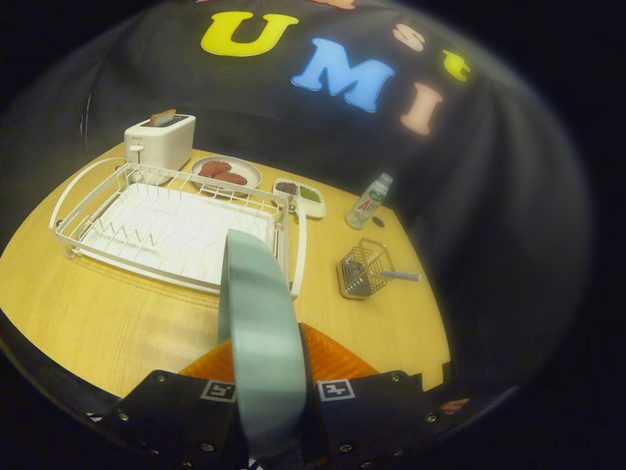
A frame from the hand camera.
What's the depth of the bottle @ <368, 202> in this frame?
approximately 55.0 cm
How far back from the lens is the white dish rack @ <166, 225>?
approximately 33.8 cm
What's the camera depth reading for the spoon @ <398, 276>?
approximately 35.0 cm
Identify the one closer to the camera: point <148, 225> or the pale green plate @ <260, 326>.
the pale green plate @ <260, 326>
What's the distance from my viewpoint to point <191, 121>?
approximately 43.1 cm
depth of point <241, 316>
approximately 7.2 cm
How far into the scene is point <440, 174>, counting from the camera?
approximately 95.5 cm
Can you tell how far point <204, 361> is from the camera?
approximately 7.6 cm
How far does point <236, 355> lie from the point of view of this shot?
approximately 5.9 cm
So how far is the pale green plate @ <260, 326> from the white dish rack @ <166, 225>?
approximately 37.5 cm
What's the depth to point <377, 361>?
approximately 29.4 cm
